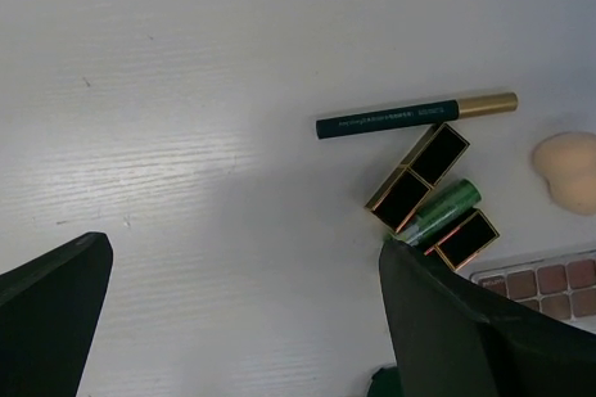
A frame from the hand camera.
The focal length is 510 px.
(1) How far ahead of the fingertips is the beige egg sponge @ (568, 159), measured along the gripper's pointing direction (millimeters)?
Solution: 132
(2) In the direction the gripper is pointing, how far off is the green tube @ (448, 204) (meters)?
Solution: 0.119
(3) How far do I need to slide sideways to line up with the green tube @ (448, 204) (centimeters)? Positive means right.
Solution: 12.6
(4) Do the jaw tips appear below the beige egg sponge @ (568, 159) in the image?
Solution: yes
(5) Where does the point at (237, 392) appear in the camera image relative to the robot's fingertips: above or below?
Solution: below
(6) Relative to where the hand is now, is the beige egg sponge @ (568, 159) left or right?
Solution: right
